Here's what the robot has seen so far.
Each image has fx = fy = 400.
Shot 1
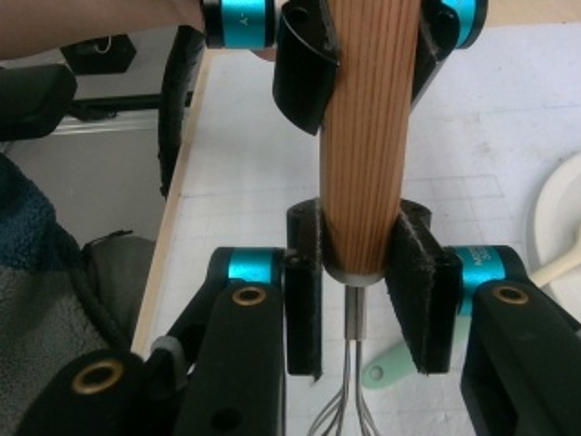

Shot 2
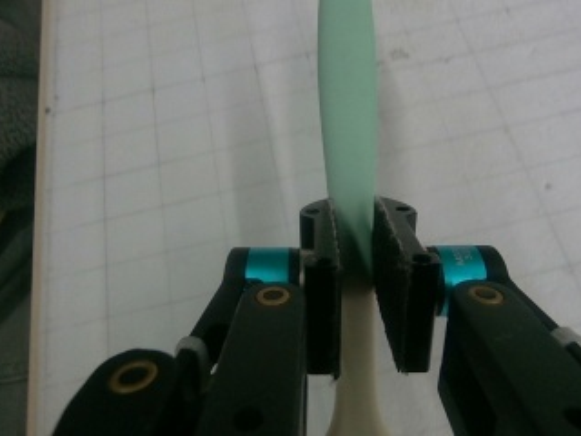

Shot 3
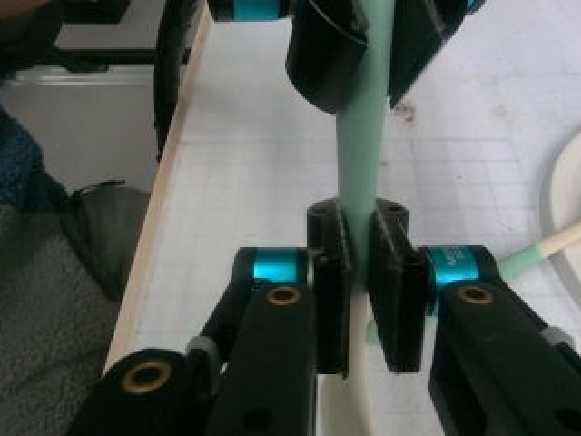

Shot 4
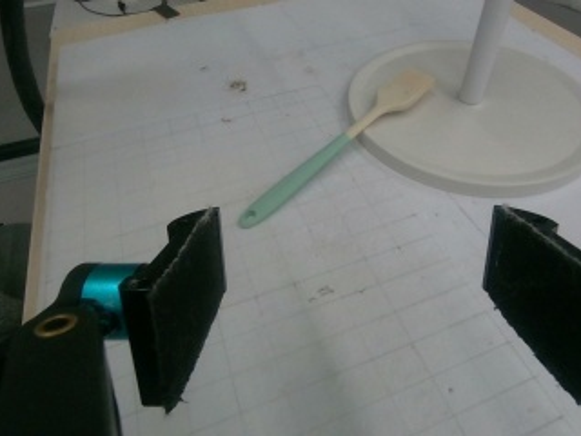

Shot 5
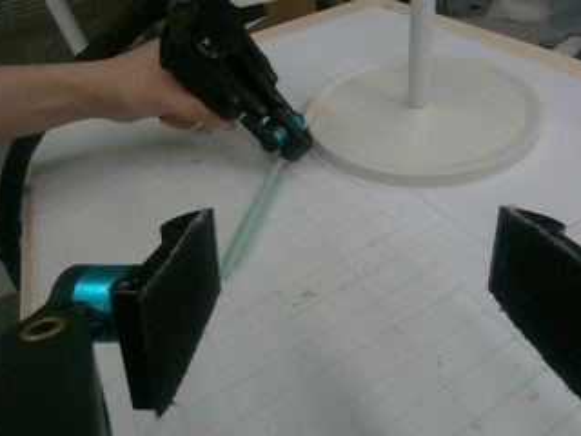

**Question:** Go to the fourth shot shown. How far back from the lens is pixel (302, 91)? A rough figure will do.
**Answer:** roughly 37 cm

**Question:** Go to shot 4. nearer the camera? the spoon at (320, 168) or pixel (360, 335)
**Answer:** pixel (360, 335)

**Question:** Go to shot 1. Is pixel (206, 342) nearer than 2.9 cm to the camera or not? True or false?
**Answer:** false

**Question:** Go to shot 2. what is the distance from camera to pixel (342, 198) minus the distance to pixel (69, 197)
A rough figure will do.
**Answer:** roughly -7 cm

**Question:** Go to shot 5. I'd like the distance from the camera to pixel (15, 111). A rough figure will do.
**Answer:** roughly 32 cm

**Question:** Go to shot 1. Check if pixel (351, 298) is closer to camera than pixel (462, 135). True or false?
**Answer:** true

